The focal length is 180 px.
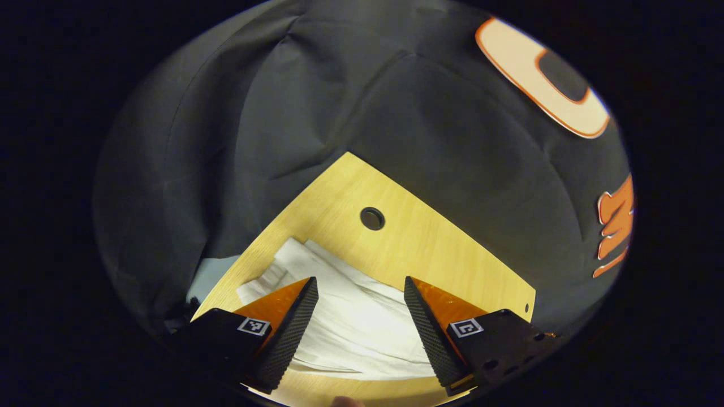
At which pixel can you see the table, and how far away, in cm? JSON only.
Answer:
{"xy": [430, 249], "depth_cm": 40.1}

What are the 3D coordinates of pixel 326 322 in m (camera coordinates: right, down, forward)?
(-0.054, 0.204, 0.221)

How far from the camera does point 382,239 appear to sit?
0.366 m

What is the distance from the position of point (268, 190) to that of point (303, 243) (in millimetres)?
215

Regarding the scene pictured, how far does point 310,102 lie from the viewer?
0.283 m

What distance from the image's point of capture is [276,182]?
40.3 centimetres

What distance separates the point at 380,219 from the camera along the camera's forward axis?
1.305ft

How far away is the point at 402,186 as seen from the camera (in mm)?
475

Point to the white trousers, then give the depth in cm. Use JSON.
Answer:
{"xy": [350, 316], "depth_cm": 24.1}

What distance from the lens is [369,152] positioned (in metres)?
0.431

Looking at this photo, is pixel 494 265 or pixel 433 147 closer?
pixel 433 147

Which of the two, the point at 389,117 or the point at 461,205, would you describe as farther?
the point at 461,205

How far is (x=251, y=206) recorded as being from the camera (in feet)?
1.494

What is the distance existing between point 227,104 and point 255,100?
62 mm

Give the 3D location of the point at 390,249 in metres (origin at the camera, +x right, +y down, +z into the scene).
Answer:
(0.060, 0.102, 0.359)

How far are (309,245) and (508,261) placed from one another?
66.7cm

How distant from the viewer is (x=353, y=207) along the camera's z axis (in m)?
0.387

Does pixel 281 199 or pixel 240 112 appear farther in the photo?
pixel 281 199

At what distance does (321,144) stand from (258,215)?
31.2 centimetres
